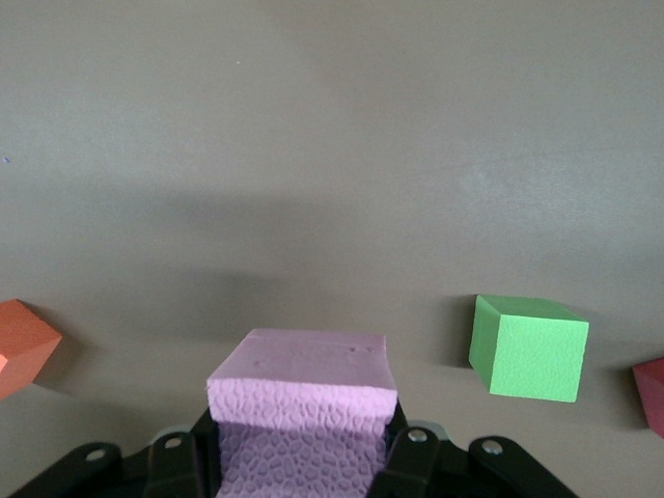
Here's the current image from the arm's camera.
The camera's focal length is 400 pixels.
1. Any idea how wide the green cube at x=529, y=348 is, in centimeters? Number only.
8.2
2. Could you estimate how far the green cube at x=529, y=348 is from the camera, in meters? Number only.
0.283
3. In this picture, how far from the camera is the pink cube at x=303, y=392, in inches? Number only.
4.9
